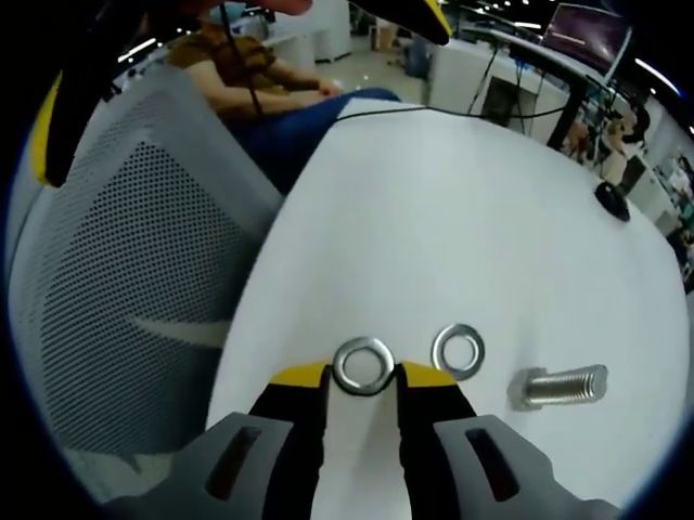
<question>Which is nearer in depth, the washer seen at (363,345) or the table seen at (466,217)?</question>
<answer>The washer</answer>
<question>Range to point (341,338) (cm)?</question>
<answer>13.3cm</answer>
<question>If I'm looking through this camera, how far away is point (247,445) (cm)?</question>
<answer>4.6cm</answer>
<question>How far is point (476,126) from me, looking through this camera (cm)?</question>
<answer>25.6cm</answer>
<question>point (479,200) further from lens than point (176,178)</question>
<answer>Yes</answer>
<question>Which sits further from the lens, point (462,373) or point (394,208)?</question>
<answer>Point (394,208)</answer>
